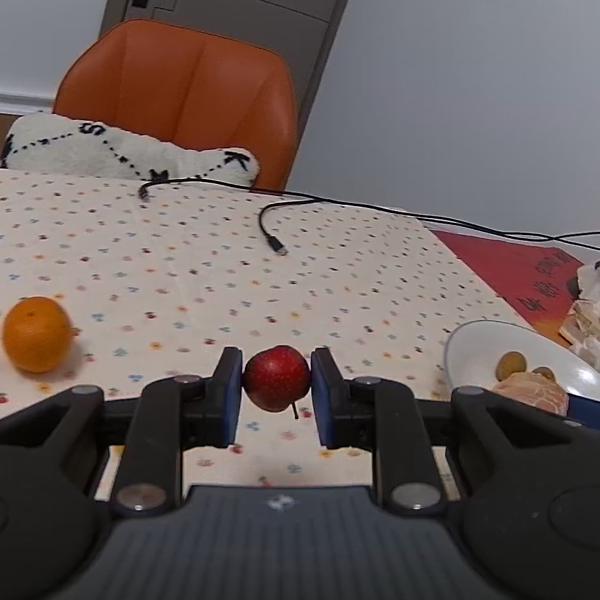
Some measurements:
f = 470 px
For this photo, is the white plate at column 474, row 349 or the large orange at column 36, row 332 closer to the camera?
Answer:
Looking at the white plate at column 474, row 349 and the large orange at column 36, row 332, what sits nearer the lens is the large orange.
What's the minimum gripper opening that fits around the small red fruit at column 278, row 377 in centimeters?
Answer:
The breadth of the small red fruit at column 278, row 377 is about 2.0 centimeters.
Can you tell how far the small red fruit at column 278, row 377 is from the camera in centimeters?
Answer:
The small red fruit at column 278, row 377 sits 13.6 centimeters from the camera.
